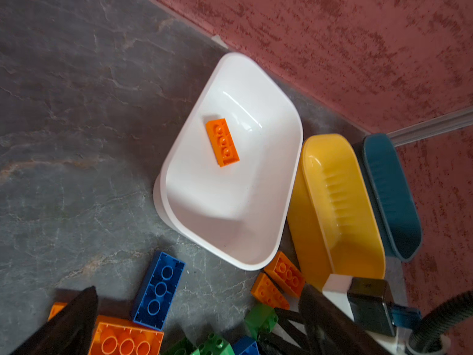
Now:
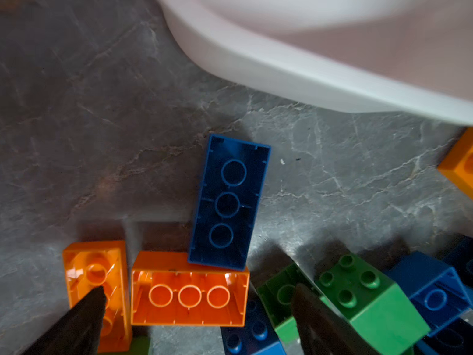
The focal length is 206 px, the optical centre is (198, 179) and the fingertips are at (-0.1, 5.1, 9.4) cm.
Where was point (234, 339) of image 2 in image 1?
out of view
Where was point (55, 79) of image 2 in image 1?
[87, 202]
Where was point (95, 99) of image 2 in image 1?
[105, 218]
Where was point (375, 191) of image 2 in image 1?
[226, 296]
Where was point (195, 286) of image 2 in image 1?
[131, 340]
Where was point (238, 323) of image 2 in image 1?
out of view
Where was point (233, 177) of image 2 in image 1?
[166, 275]
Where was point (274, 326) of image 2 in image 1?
out of view
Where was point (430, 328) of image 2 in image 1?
out of view
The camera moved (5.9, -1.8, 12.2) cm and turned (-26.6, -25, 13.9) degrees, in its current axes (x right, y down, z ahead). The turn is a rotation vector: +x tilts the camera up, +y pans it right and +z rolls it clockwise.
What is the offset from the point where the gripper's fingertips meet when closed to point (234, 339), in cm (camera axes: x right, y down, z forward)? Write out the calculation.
Match in image 1: out of view, so can't triangulate
Depth by eye ≈ 12.2 cm
Right of the camera ≈ 2.2 cm
Down from the camera ≈ 8.8 cm
Offset = (right, down, depth) - fingertips = (2.2, 8.8, 12.2) - (-0.1, 5.1, 9.4) = (2.3, 3.7, 2.8) cm
Would closing now pinch that exact spot? no
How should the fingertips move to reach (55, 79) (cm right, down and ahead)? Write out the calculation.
Match in image 1: (87, 202)
Lens distortion: small
Corrected for the turn = (87, 202) rotated by (26.6, 25, -13.9) degrees = (181, 120)
Disparity in x = 181 - 55 = 126 px
Pixels from centre = 181 - 198 = -17 px
Depth = (focal length · move right - pixels from centre · move ahead) / disparity = (206 · 5.9 - (-17) · 12.2) / 126 = (1215.4 - (-207.4)) / 126 = 1422.8 / 126 = 11.3 cm
Right of the camera ≈ -7.9 cm
Down from the camera ≈ -5.2 cm
Offset = (right, down, depth) - fingertips = (-7.9, -5.2, 11.3) - (-0.1, 5.1, 9.4) = (-7.8, -10.3, 1.9) cm
Would closing now pinch that exact spot? no
